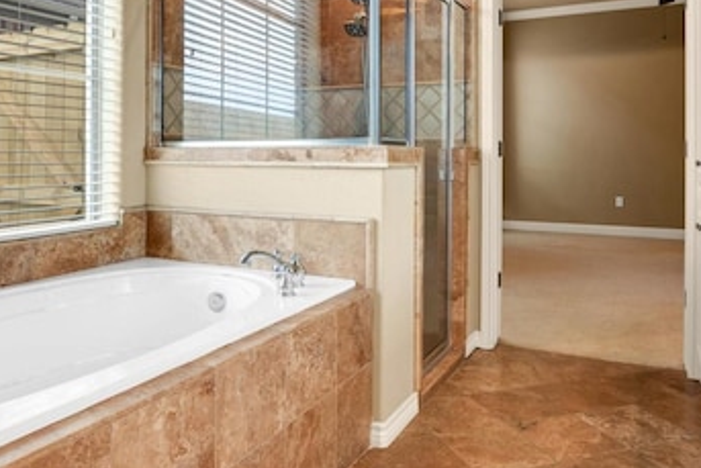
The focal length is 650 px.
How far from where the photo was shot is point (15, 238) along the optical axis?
7.39ft

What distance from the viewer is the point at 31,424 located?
1142mm

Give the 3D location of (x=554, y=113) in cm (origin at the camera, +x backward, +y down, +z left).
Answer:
(-786, -149, -248)

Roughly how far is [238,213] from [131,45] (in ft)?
2.76

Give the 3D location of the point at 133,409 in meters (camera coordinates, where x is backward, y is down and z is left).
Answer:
(-1.29, 0.34, 0.42)

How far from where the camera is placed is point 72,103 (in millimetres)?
2445

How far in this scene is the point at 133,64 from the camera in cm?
263

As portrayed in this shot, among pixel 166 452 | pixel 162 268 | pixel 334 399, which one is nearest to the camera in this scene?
pixel 166 452

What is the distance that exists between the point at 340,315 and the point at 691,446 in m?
1.39

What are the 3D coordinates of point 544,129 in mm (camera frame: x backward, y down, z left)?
(-7940, -1300, -2374)

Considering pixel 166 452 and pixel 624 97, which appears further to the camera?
pixel 624 97

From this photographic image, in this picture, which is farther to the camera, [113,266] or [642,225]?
[642,225]

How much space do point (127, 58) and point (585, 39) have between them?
6386mm

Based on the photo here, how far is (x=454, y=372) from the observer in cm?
321

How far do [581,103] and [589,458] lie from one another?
20.0ft

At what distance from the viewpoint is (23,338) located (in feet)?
6.96

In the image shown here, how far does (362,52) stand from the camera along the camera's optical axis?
2.63m

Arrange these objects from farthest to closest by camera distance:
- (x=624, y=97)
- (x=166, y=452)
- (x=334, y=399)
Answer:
(x=624, y=97) → (x=334, y=399) → (x=166, y=452)

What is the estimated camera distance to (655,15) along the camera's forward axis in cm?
720

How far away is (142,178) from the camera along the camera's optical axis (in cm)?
276

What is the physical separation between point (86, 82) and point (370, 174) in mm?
1206

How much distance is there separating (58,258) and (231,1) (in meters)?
1.32

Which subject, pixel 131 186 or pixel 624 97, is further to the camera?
pixel 624 97
